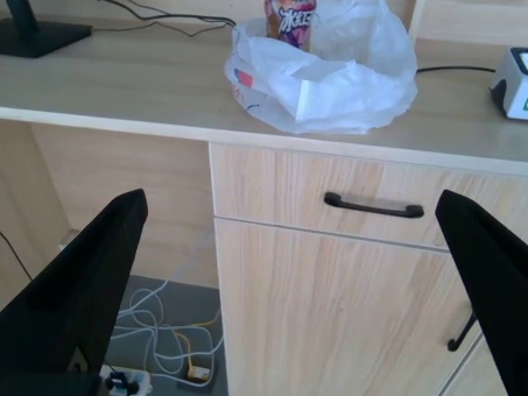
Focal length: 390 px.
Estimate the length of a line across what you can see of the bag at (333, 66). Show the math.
Actual span: about 22.1 cm
Edges: (225, 66), (416, 66)
Apparent span = 416 - 225 = 191 px
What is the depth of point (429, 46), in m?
0.690
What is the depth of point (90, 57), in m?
0.621
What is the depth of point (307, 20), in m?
0.425
